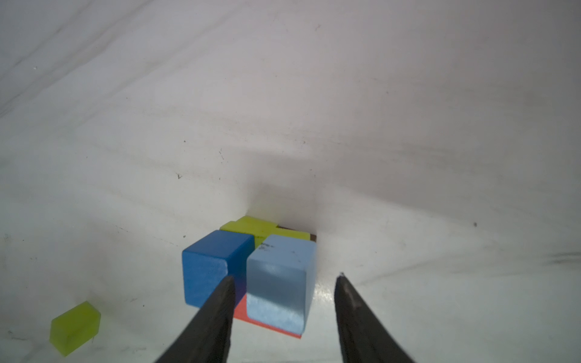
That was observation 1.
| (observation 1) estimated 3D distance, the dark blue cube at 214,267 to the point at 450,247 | 5.4 inches |
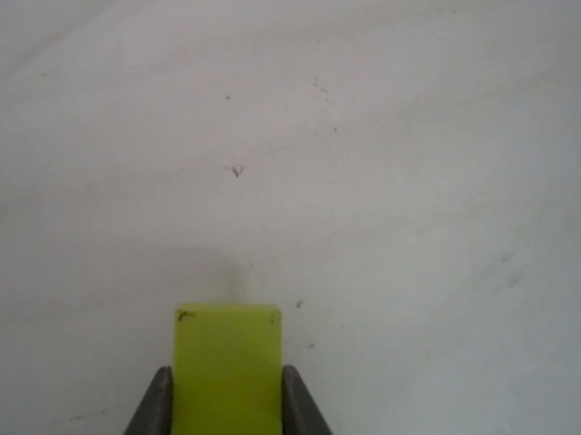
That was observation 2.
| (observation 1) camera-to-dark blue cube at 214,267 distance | 4.1 inches |
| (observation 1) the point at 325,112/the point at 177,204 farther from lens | the point at 177,204 |
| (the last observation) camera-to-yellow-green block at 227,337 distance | 3.4 inches |
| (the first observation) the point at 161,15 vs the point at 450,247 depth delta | 2.1 inches |
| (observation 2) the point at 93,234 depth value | 4.4 inches |
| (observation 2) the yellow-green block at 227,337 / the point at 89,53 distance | 4.9 inches |
